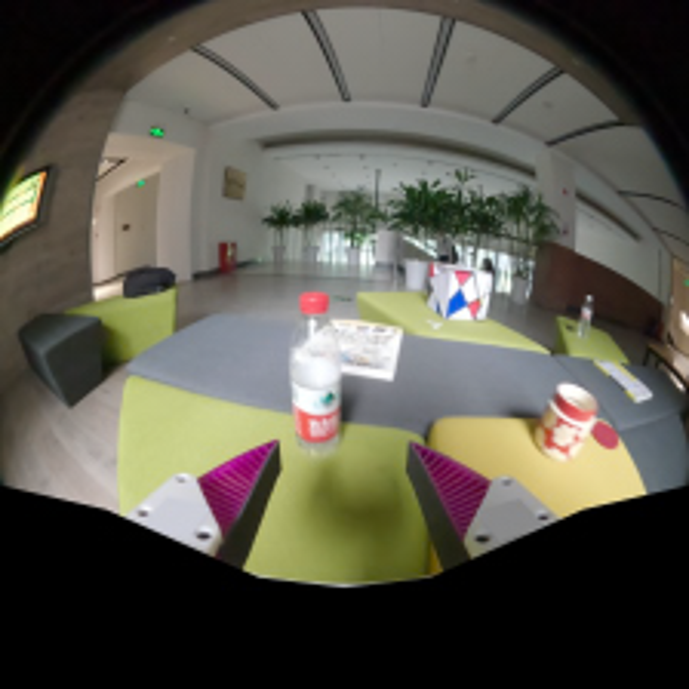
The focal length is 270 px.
I need the width of the bottle at column 315, row 358. Use cm. Roughly 6.0 cm
